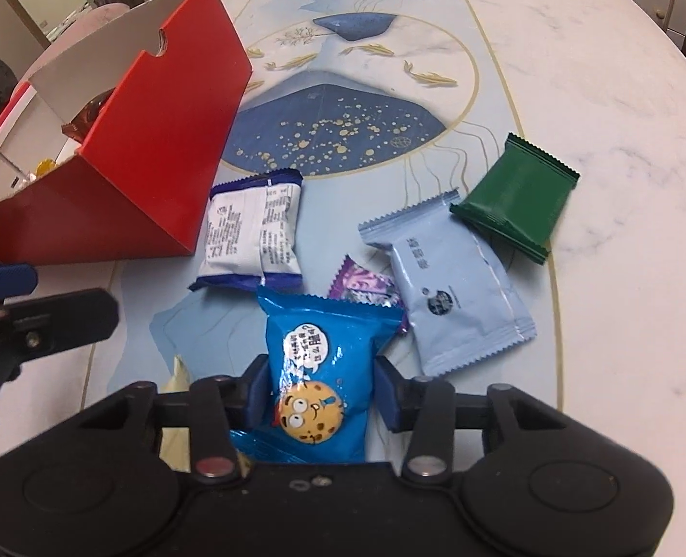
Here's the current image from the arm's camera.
(1) Depth estimate for the green packet seen at (514, 191), please. [inches] Roughly is fine. Tell me briefly.
Solution: Somewhere near 7 in.
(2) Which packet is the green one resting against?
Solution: The green packet is resting against the pale blue packet.
(3) What distance separates the red cardboard box seen at (147, 168) from the camera, in inches? Roughly is fine. Tell me briefly.
Solution: Estimated at 7 in.
(4) Tell me by how much pixel (102, 278) is farther from the camera than the small purple candy seen at (364, 283). [inches] Roughly is fine. Tell me briefly.
Solution: By about 2 in.
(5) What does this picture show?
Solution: A black gripper is at a blue packet with a cartoon cookie on it, with other small wrapped snacks and a red box on a marble-patterned table.
(6) How far apart, point to point, are the pale blue packet seen at (451, 288) and the red cardboard box seen at (147, 168), in inches? Roughly is fine. Answer in a sentence.
Solution: It comes to 7 in.
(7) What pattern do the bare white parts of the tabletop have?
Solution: Grey marble-like veining
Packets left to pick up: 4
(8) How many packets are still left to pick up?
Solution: 4 packets
